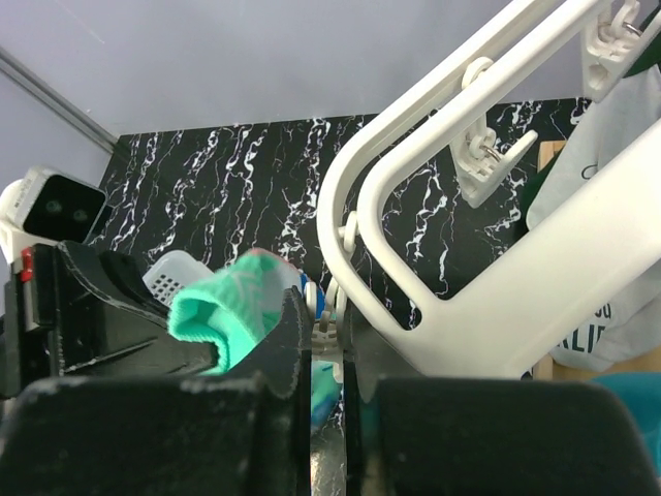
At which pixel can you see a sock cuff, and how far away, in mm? 222,311, 177 mm
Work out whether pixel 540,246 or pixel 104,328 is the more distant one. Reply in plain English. The farther one is pixel 104,328.
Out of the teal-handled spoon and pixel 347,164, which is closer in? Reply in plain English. There isn't a teal-handled spoon in this view.
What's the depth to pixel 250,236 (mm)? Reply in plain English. It's 714 mm away.
